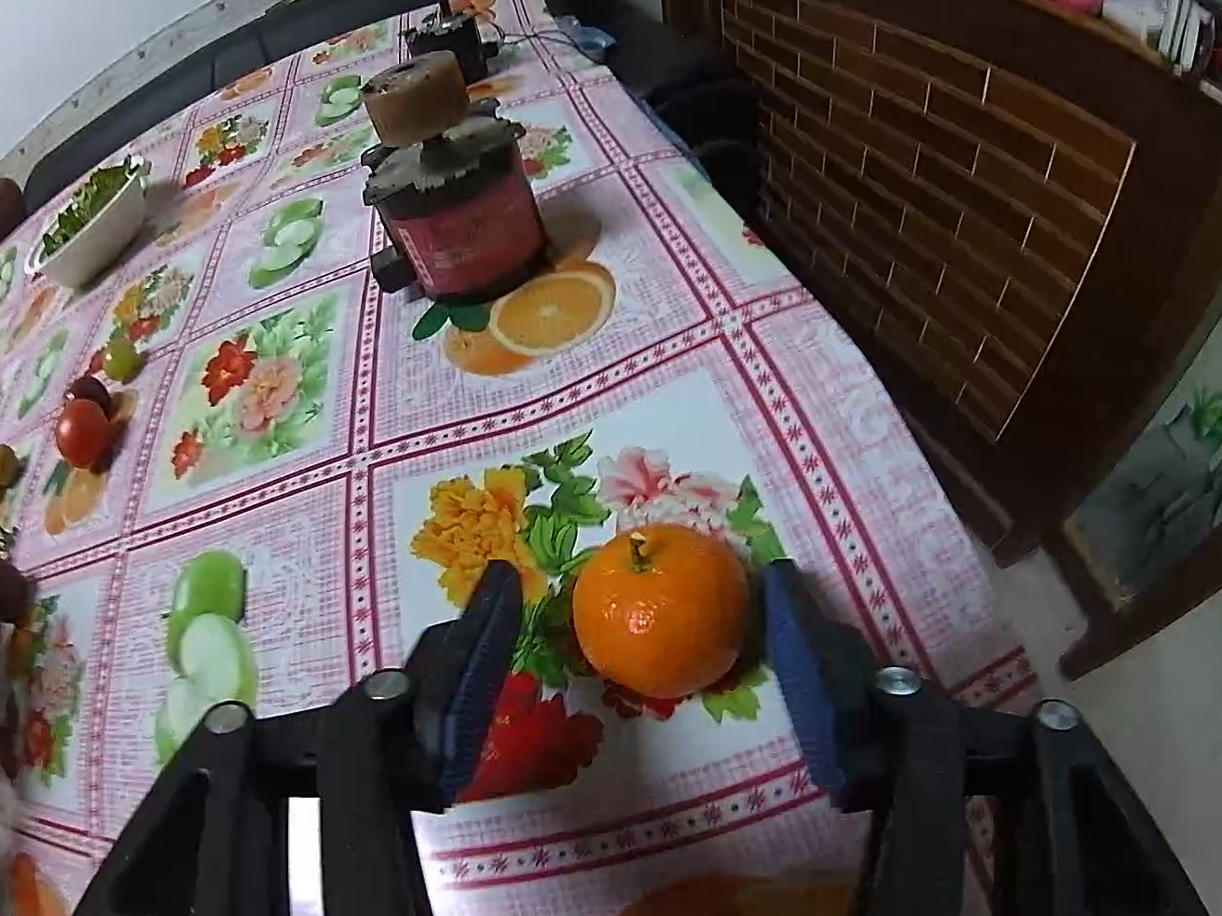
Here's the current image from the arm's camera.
In the photo, does the dark red motor-like can located at (x=460, y=224) lie right or left of the orange mandarin located at (x=661, y=610)?
Left.
Is the orange mandarin located at (x=661, y=610) too wide to fit between gripper fingers opened all the way to 7cm?
No.
Considering only the vertical axis of the image, is the dark red motor-like can located at (x=460, y=224) down or up from the orange mandarin located at (x=661, y=610)?
Up.
For the orange mandarin located at (x=661, y=610) to reach the dark red motor-like can located at (x=460, y=224), which depth direction relative to the camera is needed: farther or closer?
Farther.
